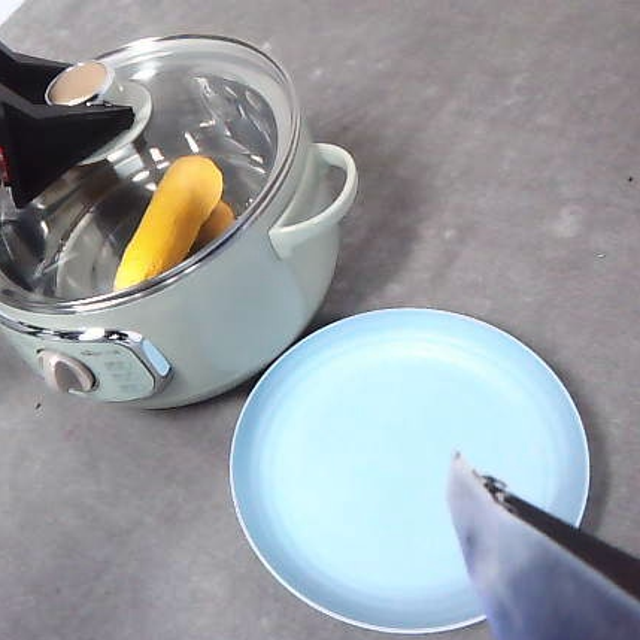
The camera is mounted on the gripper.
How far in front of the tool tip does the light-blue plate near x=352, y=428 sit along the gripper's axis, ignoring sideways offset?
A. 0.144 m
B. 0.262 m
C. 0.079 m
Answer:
B
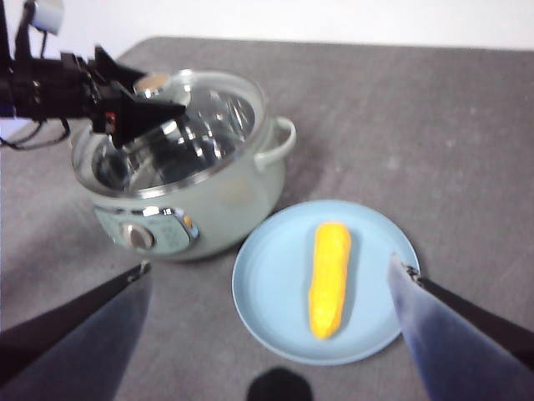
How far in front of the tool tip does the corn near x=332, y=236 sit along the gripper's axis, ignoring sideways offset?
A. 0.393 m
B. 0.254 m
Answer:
B
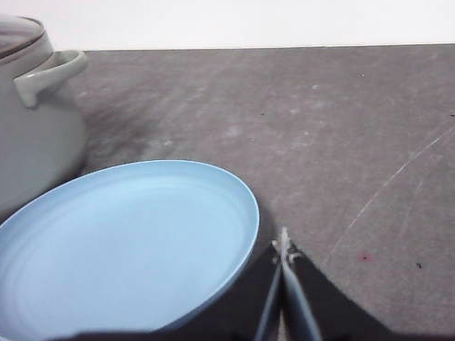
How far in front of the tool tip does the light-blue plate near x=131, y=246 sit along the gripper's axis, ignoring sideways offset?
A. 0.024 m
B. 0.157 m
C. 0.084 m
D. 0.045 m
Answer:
B
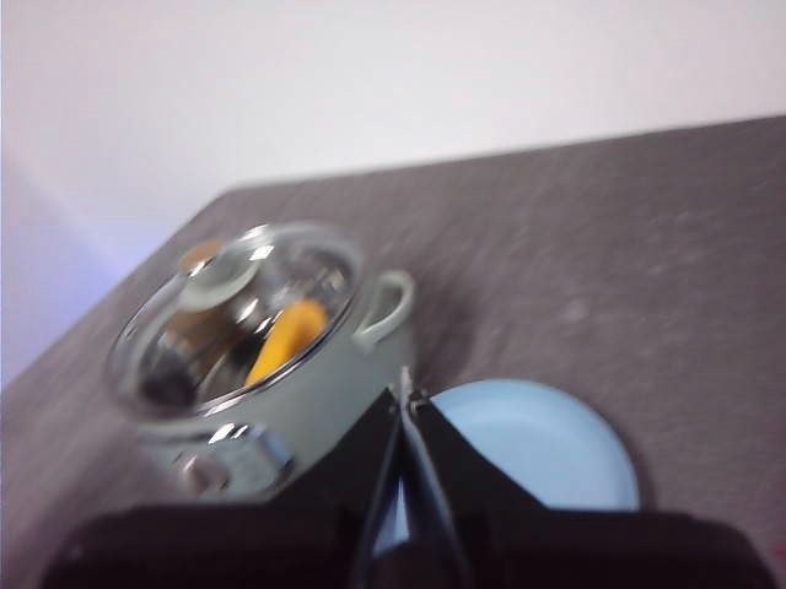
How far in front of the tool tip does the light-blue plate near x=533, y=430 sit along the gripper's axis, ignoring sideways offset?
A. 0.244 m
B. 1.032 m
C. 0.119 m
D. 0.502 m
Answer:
A
